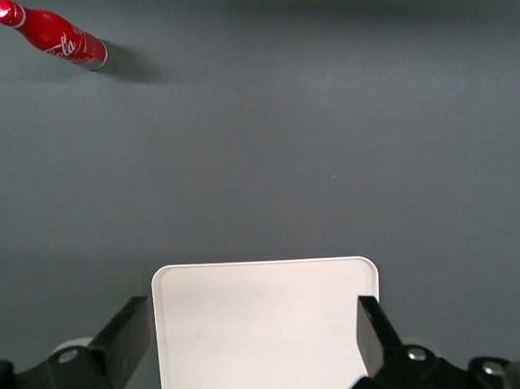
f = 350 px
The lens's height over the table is 0.57 meters.
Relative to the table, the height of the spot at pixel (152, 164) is 0.00 meters.
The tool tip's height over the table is 0.42 meters.
